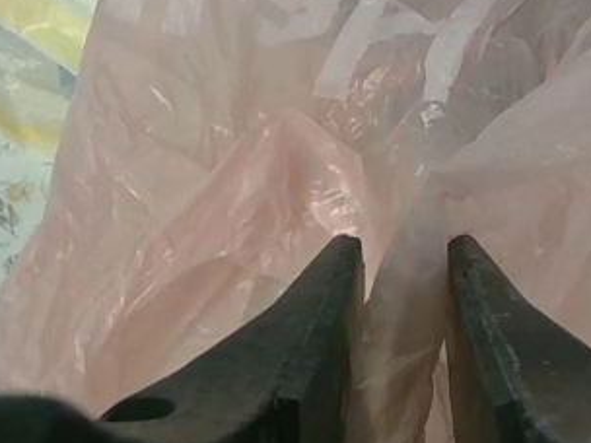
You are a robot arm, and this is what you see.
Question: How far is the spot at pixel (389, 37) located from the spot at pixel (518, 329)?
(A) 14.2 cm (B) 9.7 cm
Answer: (A) 14.2 cm

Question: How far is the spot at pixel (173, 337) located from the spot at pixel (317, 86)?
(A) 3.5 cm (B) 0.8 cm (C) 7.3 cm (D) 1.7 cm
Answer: (C) 7.3 cm

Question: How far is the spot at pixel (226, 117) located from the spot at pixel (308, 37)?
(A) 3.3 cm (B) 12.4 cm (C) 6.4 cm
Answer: (A) 3.3 cm

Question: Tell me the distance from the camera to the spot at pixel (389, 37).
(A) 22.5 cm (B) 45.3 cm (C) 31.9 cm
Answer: (A) 22.5 cm

